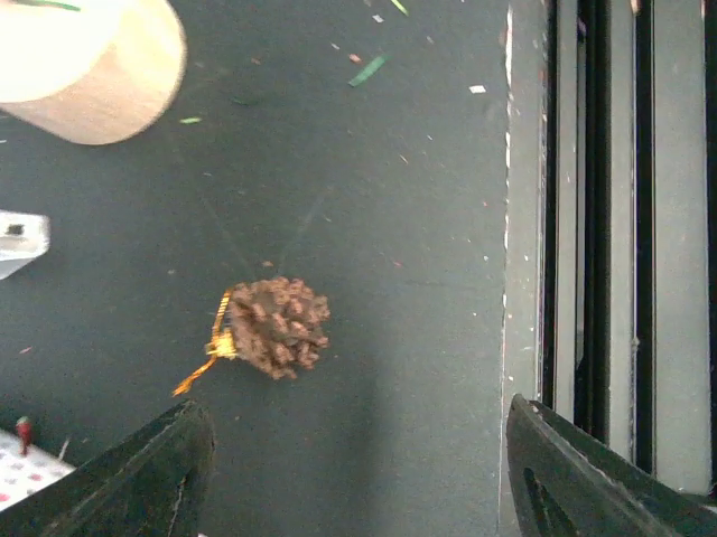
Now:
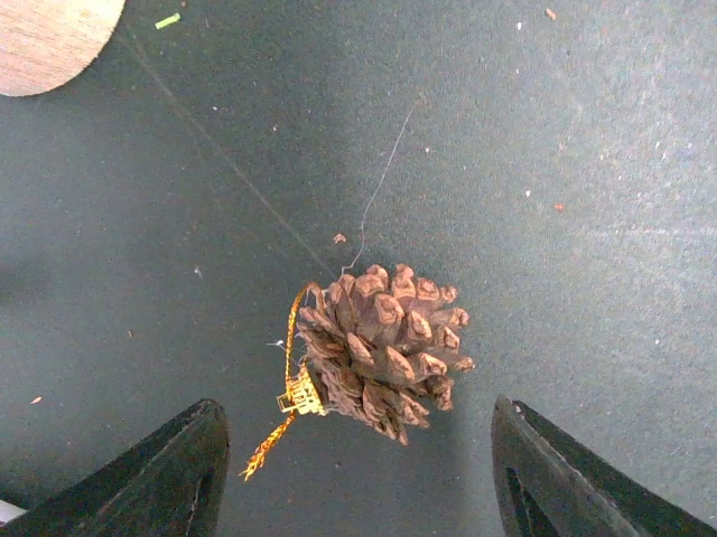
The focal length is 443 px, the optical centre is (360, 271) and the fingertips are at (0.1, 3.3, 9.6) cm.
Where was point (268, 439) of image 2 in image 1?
[196, 372]
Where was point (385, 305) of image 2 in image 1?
[278, 294]
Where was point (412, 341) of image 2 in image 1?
[290, 315]
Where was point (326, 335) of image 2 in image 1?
[242, 304]
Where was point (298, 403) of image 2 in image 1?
[218, 349]
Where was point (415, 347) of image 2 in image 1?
[290, 318]
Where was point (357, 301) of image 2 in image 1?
[266, 291]
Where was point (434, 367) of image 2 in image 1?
[299, 330]
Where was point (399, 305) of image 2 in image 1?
[287, 296]
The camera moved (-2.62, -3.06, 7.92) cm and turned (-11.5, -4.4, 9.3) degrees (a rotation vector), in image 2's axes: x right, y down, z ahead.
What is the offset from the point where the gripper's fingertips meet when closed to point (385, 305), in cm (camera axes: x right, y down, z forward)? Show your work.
In image 1: (278, 294)
Lens distortion: small
With the camera's turn undone = (278, 294) rotated by (11.5, 4.4, -9.3) degrees = (310, 215)
Parallax in y = 215 - 305 = -90 px
Pixels from centre = 215 - 271 = -56 px
Depth = (focal length * move down - pixels from centre * move ahead) / parallax = (443 * (-3.06) - (-56) * 7.92) / (-90) = (-1355.58 - (-443.52)) / (-90) = -912.06 / (-90) = 10.1 cm
Right of the camera = (x - centre x) * depth / focal length = (385 - 360) * 10.1 / 443 = 0.6 cm
Down from the camera = (y - centre y) * depth / focal length = (305 - 271) * 10.1 / 443 = 0.8 cm
From the fingertips = (right, down, depth) - fingertips = (0.6, 0.8, 10.1) - (0.1, 3.3, 9.6) = (0.5, -2.5, 0.5) cm
Between the fingers? no
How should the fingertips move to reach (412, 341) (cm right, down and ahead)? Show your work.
In image 1: (290, 315)
Lens distortion: small
With the camera's turn undone = (290, 315) rotated by (11.5, 4.4, -9.3) degrees = (325, 234)
Parallax in y = 234 - 341 = -107 px
Pixels from centre = 234 - 271 = -37 px
Depth = (focal length * move down - pixels from centre * move ahead) / parallax = (443 * (-3.06) - (-37) * 7.92) / (-107) = (-1355.58 - (-293.04)) / (-107) = -1062.54 / (-107) = 9.9 cm
Right of the camera = (x - centre x) * depth / focal length = (412 - 360) * 9.9 / 443 = 1.2 cm
Down from the camera = (y - centre y) * depth / focal length = (341 - 271) * 9.9 / 443 = 1.6 cm
From the fingertips = (right, down, depth) - fingertips = (1.2, 1.6, 9.9) - (0.1, 3.3, 9.6) = (1.1, -1.7, 0.3) cm
Between the fingers? maybe
